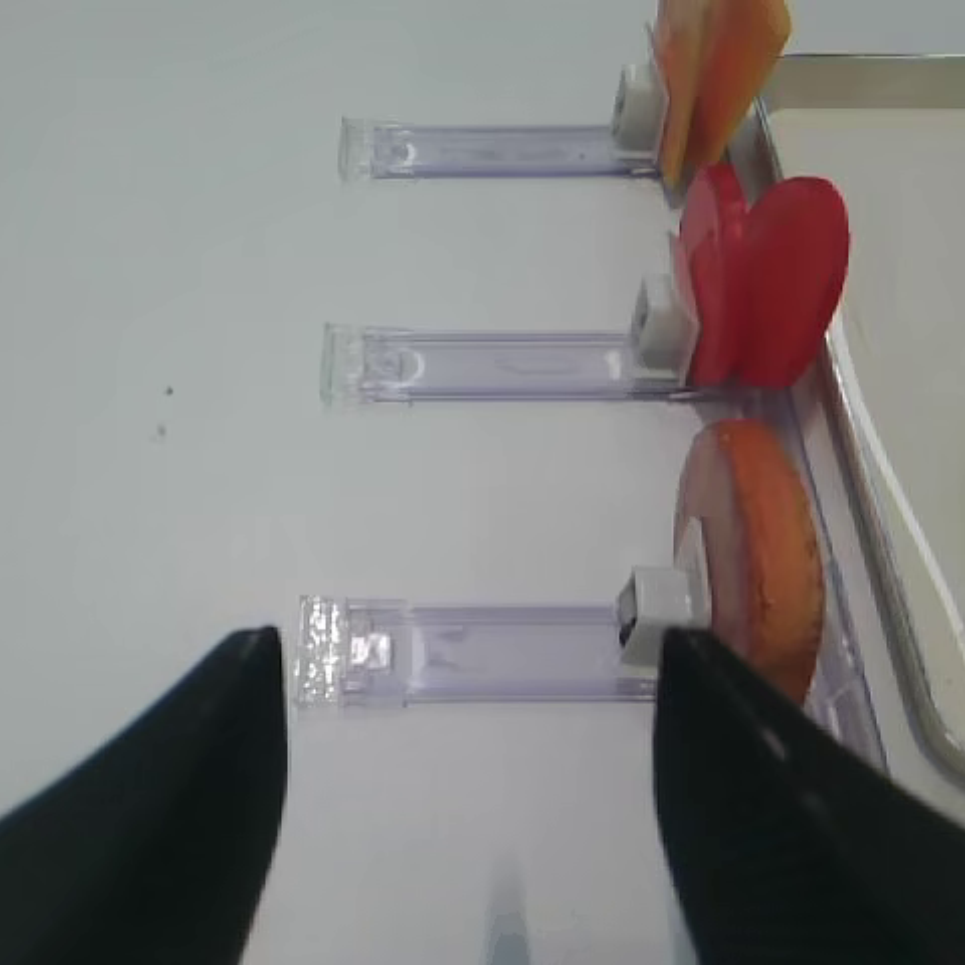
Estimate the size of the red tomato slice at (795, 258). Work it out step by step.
True size ≈ 7.1 cm
Endpoints: (788, 384), (801, 178)
Apparent size = √((801 - 788)² + (384 - 178)²) = 206 px
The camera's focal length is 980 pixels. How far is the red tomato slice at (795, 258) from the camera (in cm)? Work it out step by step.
Depth = focal length × true size / apparent size = 980 × 7.1 / 206 = 33.8 cm
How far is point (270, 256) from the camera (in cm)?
44.4
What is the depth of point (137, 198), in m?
0.47
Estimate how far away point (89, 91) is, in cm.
51.4
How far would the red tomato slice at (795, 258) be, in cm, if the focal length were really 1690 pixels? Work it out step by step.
Depth = focal length × true size / apparent size = 1690 × 7.1 / 206 = 58.2 cm
